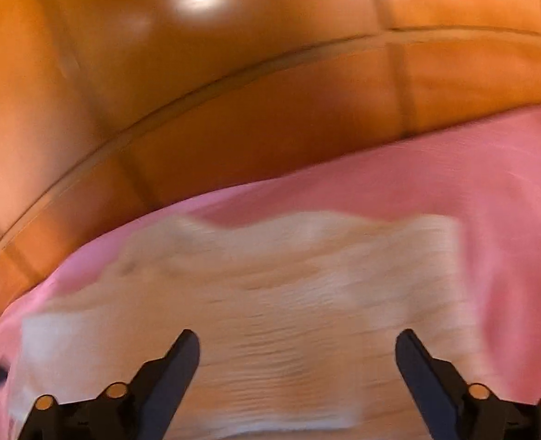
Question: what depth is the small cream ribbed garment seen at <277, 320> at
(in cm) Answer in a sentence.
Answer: The small cream ribbed garment seen at <277, 320> has a depth from the camera of 14.3 cm.

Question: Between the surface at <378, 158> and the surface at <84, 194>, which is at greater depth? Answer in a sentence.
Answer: Comparing the surface at <378, 158> with the surface at <84, 194>, the object at greater depth is the surface at <84, 194>.

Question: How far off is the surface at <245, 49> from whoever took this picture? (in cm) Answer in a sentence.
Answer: From the lens, the surface at <245, 49> is about 29.2 cm away.

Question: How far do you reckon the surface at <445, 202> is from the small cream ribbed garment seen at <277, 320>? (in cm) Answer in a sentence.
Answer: In the real scene, the surface at <445, 202> and the small cream ribbed garment seen at <277, 320> are separated by 14.7 cm, point to point.

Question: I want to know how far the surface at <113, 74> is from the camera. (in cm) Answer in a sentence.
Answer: Seen from the camera, the surface at <113, 74> lies at a depth of 29.3 cm.

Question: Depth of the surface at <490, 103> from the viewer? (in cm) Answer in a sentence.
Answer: The camera sees the surface at <490, 103> at a depth of 30.4 cm.

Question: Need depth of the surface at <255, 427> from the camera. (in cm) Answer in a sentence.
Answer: The camera is separated from the surface at <255, 427> by 10.1 cm.

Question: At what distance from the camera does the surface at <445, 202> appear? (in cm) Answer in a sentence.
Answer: The estimated depth of the surface at <445, 202> from the camera is 18.1 cm.

